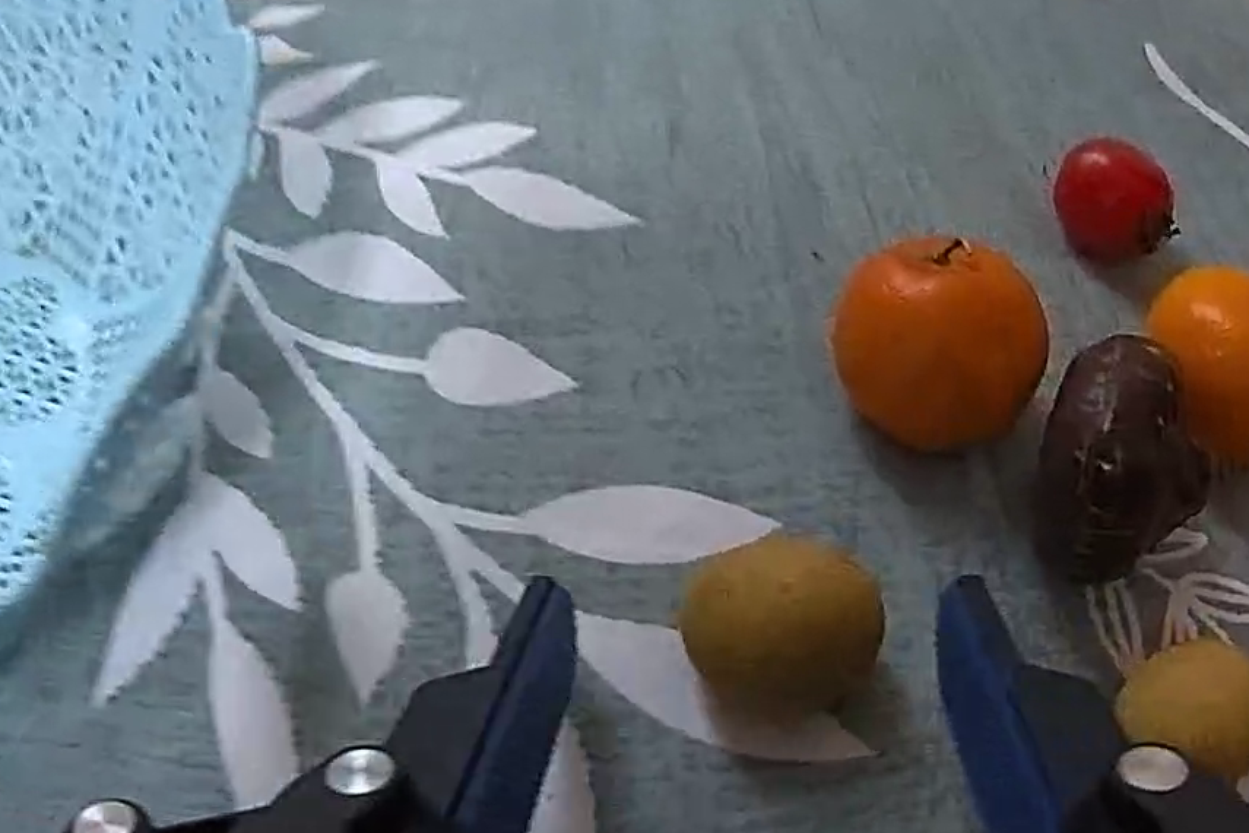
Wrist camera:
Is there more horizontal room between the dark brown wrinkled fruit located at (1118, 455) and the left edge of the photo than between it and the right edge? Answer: yes
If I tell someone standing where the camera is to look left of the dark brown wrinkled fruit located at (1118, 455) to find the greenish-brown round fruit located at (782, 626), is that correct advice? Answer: yes
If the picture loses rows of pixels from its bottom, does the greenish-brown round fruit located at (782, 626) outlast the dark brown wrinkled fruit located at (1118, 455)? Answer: no
